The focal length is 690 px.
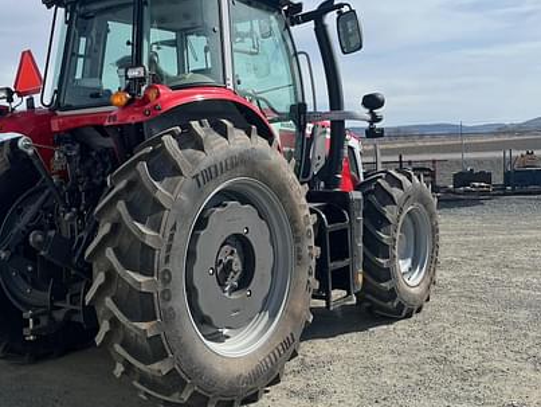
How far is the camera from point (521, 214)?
1434cm

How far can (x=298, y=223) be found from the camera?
4454 millimetres

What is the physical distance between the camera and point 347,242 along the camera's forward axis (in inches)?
210

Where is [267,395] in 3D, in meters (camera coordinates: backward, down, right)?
(-4.31, 1.18, -0.02)

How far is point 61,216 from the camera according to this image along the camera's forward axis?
439 cm

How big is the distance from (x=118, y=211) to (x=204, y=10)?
1723 millimetres

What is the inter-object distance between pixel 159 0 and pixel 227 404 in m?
2.58

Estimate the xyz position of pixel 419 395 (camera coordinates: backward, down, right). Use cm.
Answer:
(-426, 116, 90)

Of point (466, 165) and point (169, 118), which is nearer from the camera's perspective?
point (169, 118)

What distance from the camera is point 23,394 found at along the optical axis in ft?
14.5

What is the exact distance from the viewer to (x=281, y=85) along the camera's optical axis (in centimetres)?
540

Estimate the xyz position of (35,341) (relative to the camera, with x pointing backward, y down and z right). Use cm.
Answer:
(-495, 99, -169)

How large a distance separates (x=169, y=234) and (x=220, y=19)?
69.2 inches

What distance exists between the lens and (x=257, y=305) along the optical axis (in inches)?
171

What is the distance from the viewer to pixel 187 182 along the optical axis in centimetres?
366

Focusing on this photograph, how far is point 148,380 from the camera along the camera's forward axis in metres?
3.65

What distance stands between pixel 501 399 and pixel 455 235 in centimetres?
770

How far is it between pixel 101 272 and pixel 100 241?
159 mm

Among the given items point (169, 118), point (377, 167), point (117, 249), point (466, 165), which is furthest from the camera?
point (466, 165)

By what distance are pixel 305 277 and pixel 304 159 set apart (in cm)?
148

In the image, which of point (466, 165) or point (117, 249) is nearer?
point (117, 249)

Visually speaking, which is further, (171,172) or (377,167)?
(377,167)

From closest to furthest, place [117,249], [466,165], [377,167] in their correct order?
[117,249] < [377,167] < [466,165]
